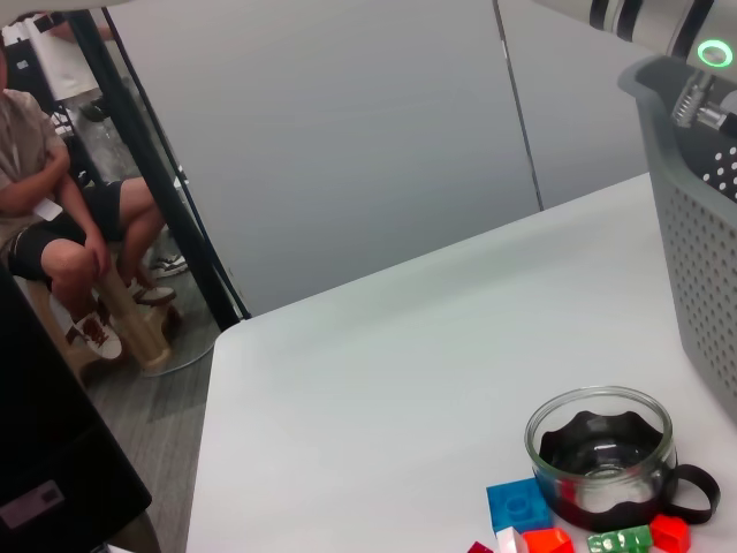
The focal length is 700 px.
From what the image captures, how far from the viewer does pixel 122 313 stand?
2.139 meters

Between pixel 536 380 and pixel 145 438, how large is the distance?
5.417 ft

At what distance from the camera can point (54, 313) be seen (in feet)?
7.541

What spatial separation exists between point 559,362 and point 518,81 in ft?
1.203

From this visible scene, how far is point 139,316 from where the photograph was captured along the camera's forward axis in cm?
217.8

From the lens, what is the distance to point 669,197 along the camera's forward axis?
1.250 feet

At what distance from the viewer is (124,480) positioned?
0.663 m

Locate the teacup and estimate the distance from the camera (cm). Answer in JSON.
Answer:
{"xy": [601, 455], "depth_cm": 39.5}

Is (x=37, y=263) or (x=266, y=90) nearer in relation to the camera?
(x=266, y=90)

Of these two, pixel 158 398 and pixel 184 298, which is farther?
pixel 184 298

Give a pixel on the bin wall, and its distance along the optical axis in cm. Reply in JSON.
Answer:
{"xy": [697, 242], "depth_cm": 36.1}

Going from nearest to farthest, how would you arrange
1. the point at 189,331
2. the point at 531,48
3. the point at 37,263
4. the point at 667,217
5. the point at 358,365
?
1. the point at 667,217
2. the point at 358,365
3. the point at 531,48
4. the point at 37,263
5. the point at 189,331

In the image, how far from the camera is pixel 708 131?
0.428 meters

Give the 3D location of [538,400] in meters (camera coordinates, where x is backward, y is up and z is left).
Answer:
(-0.467, -0.080, -0.109)

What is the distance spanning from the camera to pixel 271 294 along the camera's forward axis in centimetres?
86.4

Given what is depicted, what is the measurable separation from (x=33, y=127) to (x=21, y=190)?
0.616 ft

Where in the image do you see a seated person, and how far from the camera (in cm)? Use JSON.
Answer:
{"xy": [58, 196], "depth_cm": 207.0}

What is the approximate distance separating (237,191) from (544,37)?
37.1 cm

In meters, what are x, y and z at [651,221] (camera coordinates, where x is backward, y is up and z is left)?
(-0.624, 0.052, -0.245)

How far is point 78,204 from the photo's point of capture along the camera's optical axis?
2059mm
